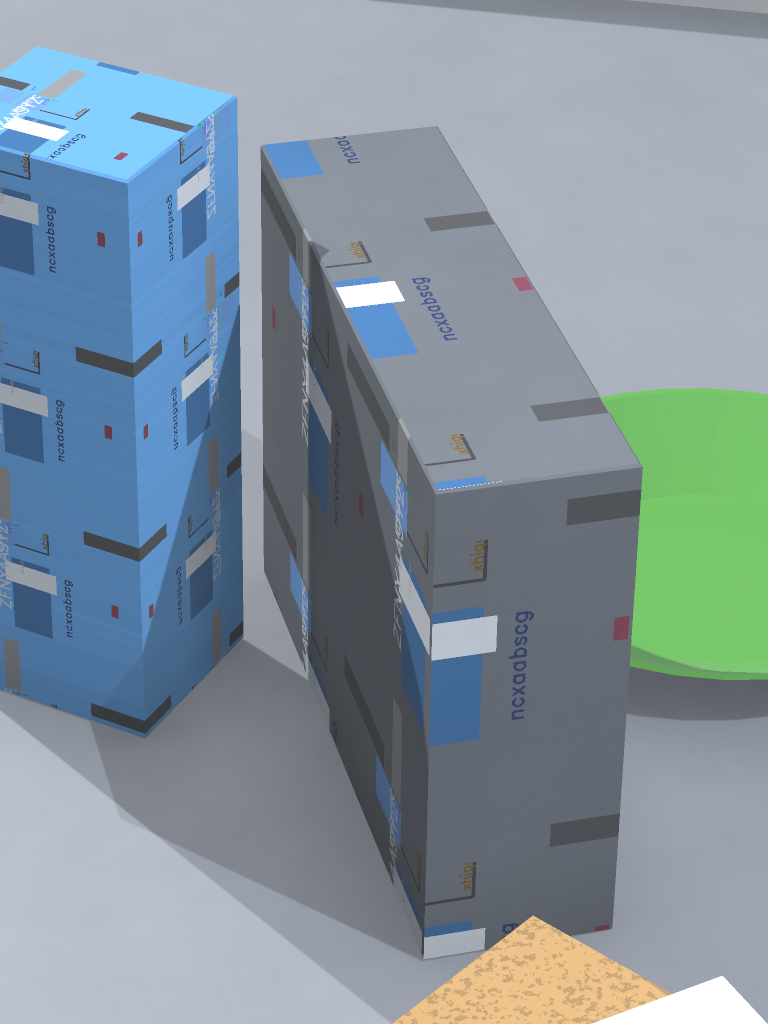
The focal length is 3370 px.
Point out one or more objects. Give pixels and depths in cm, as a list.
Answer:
- box (117, 388): 101.7 cm

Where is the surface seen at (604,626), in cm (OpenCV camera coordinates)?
(6.2, 3.2, 94.7)

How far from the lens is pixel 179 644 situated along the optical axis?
109.0cm

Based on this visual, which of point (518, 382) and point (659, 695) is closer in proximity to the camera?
point (518, 382)

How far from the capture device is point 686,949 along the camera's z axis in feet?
3.295

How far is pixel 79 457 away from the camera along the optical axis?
103.8 cm

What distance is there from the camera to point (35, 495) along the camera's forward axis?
1.055m

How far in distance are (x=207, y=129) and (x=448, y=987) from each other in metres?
0.273

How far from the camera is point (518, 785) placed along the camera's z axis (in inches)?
38.21

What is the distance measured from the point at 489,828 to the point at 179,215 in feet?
0.674

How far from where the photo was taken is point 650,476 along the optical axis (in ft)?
3.962

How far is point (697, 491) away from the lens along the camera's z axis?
1.206 metres

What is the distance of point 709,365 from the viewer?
128.8 centimetres

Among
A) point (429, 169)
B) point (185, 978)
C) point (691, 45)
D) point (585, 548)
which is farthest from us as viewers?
point (691, 45)

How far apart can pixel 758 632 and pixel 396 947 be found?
0.657ft

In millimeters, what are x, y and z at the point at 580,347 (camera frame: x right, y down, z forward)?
(76, -63, 1298)

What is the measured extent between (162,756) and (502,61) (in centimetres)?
52.6

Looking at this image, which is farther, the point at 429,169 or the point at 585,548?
the point at 429,169
